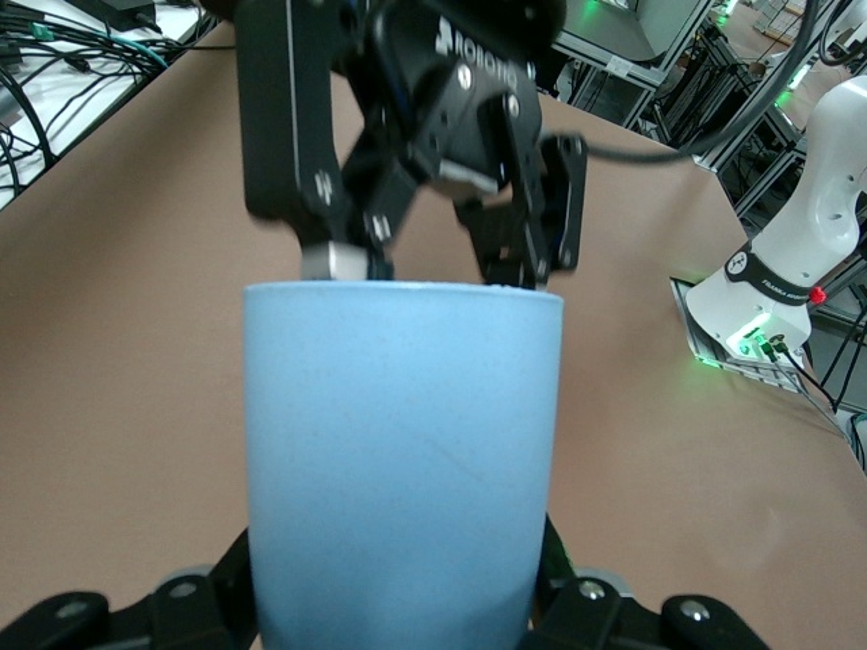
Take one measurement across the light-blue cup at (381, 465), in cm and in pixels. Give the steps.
True span ≈ 7.4 cm
Opposite edges: (248, 465), (549, 465)
Span in the image = 549 - 248 = 301 px
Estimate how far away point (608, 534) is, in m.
0.564
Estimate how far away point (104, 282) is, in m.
0.551
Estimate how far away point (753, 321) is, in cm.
87.1
